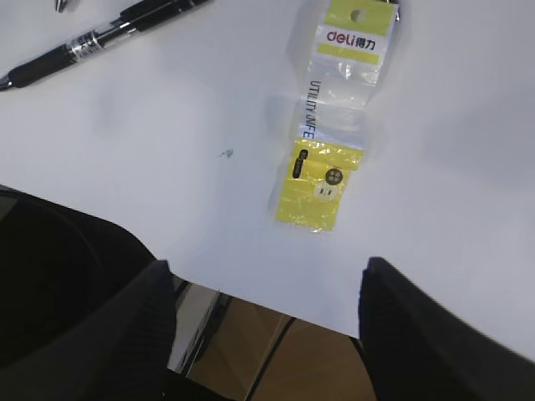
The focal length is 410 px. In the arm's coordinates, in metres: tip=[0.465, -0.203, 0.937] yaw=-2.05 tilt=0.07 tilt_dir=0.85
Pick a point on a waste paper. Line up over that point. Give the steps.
Waste paper: at (328, 159)
Going straight down, the gripper lands at: (276, 133)
Error right in the picture ≈ 0.031 m
Error up in the picture ≈ -0.009 m
Picture right, in the arm's axes = (cos(yaw), sin(yaw)) = (cos(-2.05), sin(-2.05)) = (-0.461, -0.887)
Picture up, in the arm's axes = (-sin(yaw), cos(yaw)) = (0.887, -0.461)
Move = error right × picture right + error up × picture up = 0.031 × (-0.461, -0.887) + (-0.009) × (0.887, -0.461) = (-0.022, -0.023) m
Goal = tip + move = (0.465, -0.203) + (-0.022, -0.023) = (0.443, -0.226) m
Distance to move = √((-0.022)² + (-0.023)²) = 0.032 m
Already lined up (within 0.02 m)? 0.032 ≥ 0.02, so no
